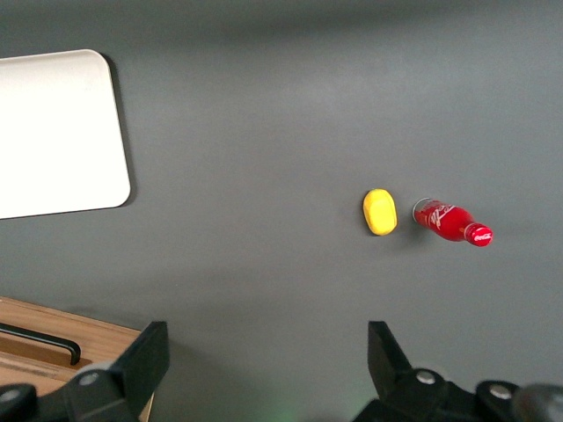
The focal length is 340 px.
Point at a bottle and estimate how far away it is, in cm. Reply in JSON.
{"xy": [450, 222], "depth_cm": 48.0}
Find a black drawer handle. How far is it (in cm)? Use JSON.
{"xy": [42, 338], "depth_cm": 50.7}
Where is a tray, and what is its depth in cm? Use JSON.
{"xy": [57, 132], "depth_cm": 58.0}
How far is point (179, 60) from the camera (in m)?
0.565
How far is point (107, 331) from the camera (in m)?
0.612
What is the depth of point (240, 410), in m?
0.677
